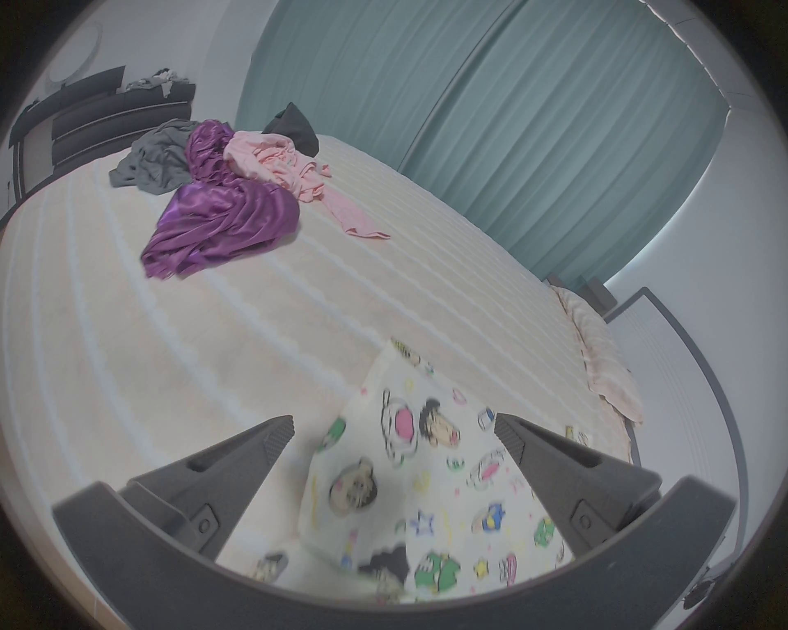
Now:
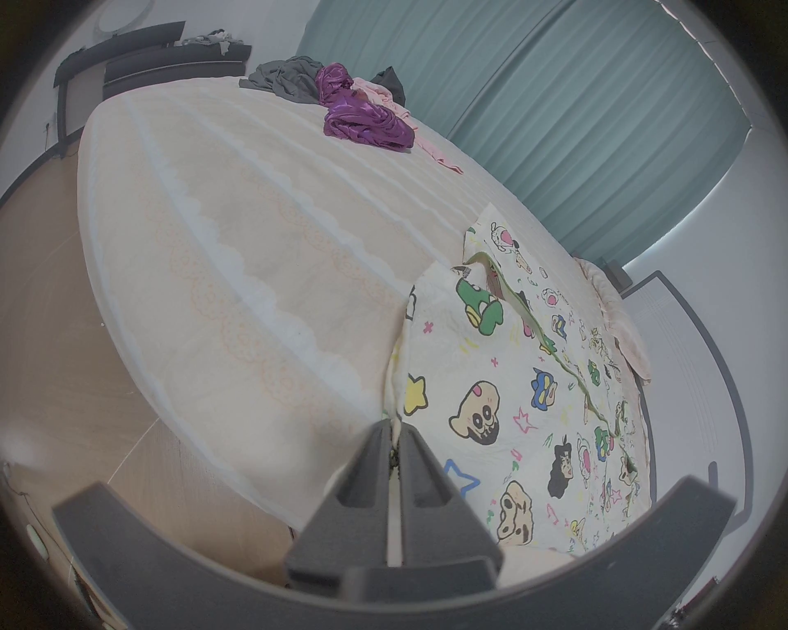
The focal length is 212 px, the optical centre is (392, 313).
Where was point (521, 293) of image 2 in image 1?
[396, 550]
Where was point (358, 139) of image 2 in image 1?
[184, 270]
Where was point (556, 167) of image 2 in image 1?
[524, 186]
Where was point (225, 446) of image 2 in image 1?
out of view
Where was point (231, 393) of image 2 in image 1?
out of view
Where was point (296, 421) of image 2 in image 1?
out of view
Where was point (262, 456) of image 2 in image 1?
out of view
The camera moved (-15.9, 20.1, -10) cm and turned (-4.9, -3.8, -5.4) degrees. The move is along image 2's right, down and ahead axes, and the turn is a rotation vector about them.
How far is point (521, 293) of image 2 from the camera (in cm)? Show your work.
In image 1: (396, 550)
Lens distortion: too large to triangulate
Depth: about 22.6 cm
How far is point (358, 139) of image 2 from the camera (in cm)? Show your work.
In image 1: (184, 270)
Lens distortion: too large to triangulate
Depth: about 28.4 cm
